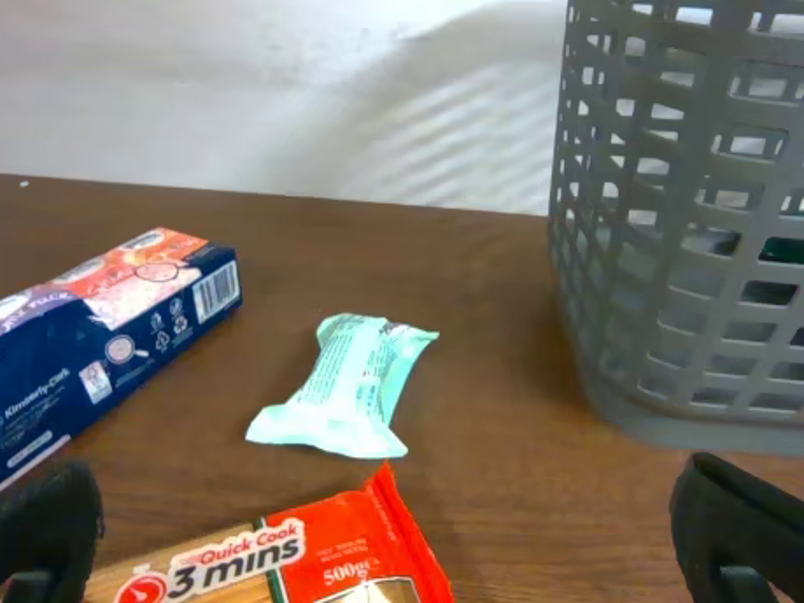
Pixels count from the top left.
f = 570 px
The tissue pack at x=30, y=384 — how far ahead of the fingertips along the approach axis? Looks like 16.6 cm.
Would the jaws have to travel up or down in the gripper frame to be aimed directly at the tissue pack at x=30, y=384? You'd move down.
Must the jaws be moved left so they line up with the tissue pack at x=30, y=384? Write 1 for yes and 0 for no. 1
